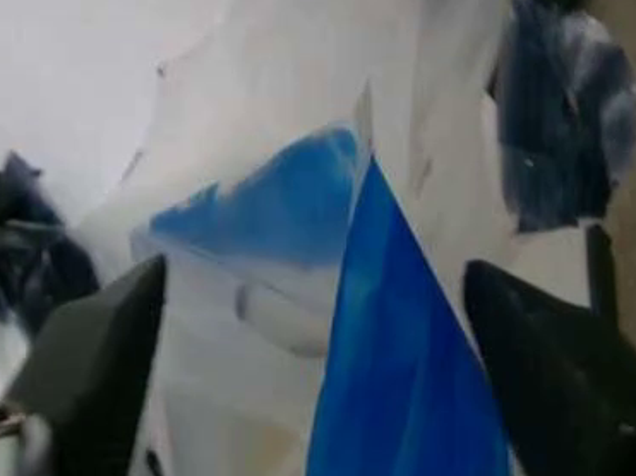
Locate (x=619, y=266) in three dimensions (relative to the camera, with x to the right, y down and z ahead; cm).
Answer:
(41.6, 3.2, 80.9)

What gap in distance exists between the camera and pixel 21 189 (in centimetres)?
26.8

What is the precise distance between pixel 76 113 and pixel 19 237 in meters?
0.10

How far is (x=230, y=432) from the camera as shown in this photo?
0.31 meters

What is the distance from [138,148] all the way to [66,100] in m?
0.05

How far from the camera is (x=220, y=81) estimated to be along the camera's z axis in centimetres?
41.7

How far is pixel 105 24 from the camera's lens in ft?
1.22

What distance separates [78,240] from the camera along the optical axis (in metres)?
0.30

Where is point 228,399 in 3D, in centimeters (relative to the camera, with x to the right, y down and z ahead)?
(-5.1, 7.0, 31.3)

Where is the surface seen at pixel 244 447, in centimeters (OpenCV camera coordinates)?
(-4.2, 8.8, 30.4)

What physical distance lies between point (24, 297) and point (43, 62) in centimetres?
13.1

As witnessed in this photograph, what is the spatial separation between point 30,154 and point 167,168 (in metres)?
0.09

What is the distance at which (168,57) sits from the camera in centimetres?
39.7

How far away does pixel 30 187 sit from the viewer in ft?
0.89

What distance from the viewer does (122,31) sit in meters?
0.38

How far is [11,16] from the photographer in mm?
327

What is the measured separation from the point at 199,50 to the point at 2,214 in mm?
199

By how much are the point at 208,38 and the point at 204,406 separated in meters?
0.22
